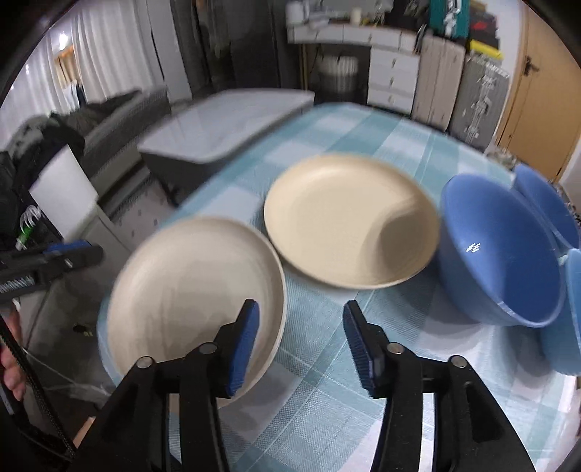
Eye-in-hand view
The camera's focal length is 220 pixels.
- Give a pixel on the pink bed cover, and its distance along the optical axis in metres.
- The camera can't see the pink bed cover from here.
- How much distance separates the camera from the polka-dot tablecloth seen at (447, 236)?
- The camera can't see the polka-dot tablecloth from here.
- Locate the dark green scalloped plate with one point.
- I can't answer that: there isn't a dark green scalloped plate in the photo.
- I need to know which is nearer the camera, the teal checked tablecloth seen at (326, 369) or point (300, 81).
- the teal checked tablecloth seen at (326, 369)
